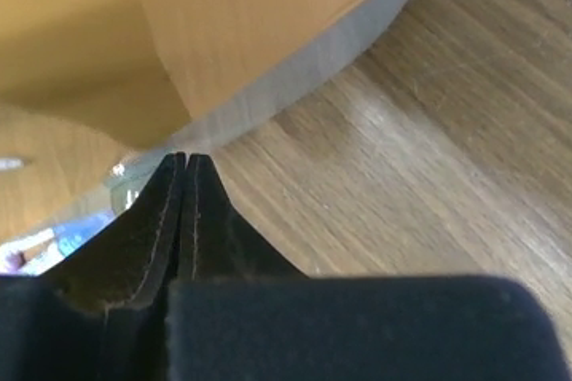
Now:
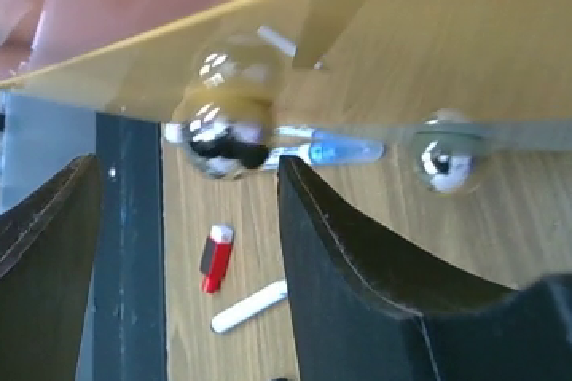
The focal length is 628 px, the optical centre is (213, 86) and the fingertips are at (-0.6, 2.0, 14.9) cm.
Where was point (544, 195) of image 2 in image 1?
[261, 173]
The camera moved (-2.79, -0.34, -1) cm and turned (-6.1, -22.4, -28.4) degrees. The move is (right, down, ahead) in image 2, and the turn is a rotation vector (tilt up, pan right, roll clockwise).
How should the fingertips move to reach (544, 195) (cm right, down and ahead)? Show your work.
In image 1: (261, 173)
Lens distortion: small
With the camera's turn undone = (261, 173) rotated by (6.1, 22.4, 28.4) degrees = (479, 190)
Parallax in x = 479 - 544 = -65 px
Pixels from centre = 479 - 213 = 266 px
Depth = (focal length * move right - pixels from centre * move ahead) / parallax = (628 * (-2.79) - 266 * (-1)) / (-65) = (-1752.12 - (-266)) / (-65) = -1486.12 / (-65) = 22.9 cm
Right of the camera ≈ 12.3 cm
Down from the camera ≈ 4.0 cm
Offset = (right, down, depth) - fingertips = (12.3, 4.0, 22.9) - (-0.6, 2.0, 14.9) = (12.9, 2.0, 8.0) cm
If I closed now, would that point be between the fingertips? no
